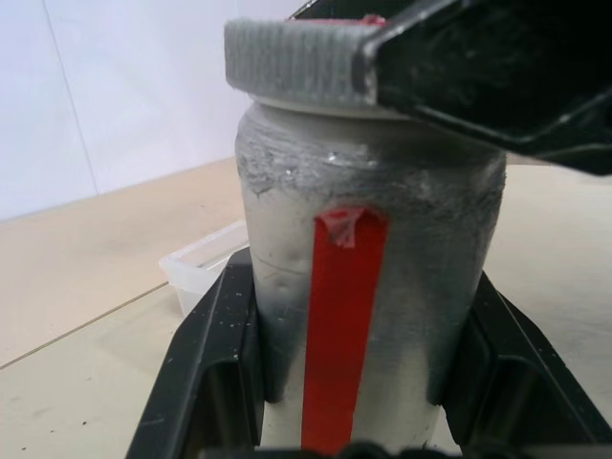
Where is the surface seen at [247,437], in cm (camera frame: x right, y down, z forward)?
(-1.0, 3.6, 6.5)

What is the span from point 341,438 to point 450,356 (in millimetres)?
26

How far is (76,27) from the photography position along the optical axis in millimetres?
554

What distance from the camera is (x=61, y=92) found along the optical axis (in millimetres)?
551

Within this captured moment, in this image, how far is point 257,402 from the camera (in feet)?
0.221

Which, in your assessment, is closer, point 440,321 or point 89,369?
point 440,321

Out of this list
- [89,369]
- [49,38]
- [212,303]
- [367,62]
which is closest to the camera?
[367,62]

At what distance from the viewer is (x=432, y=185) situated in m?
0.052

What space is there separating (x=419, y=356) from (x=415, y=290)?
0.014m

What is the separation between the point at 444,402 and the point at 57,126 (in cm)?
65.0

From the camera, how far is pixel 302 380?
0.220 ft

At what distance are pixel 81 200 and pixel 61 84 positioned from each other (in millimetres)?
175

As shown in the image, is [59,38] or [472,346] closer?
[472,346]

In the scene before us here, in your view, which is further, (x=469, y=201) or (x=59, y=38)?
(x=59, y=38)

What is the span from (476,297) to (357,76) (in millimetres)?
47

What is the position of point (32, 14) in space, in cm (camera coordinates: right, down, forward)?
(-37.4, -29.6, 50.8)

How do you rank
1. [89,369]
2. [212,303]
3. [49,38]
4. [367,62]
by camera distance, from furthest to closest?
[49,38] → [89,369] → [212,303] → [367,62]

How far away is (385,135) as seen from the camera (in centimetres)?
5.1

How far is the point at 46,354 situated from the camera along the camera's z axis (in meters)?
0.233

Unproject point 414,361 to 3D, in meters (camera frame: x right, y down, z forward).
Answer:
(0.018, 0.022, 0.063)

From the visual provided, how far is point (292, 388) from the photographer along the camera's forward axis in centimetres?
7.0

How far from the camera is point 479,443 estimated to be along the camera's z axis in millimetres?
66
